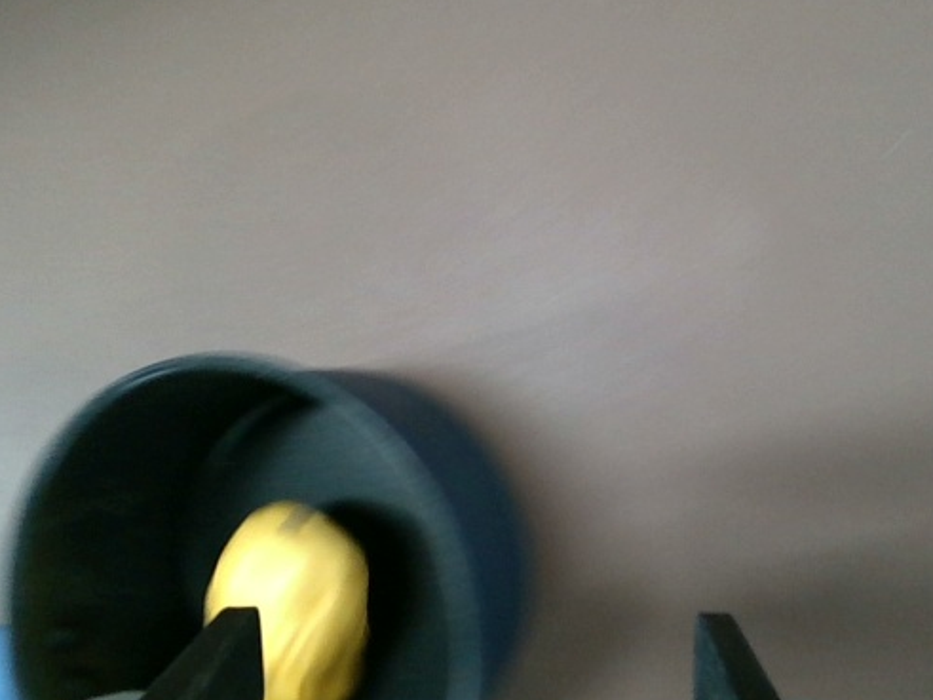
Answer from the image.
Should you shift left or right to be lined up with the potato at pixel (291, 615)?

The potato at pixel (291, 615)? left.

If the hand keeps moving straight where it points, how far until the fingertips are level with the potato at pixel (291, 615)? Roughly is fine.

The potato at pixel (291, 615): 0.09 m.

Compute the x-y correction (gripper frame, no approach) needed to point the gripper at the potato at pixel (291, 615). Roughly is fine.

Move the gripper 0.07 m left and 0.04 m down.

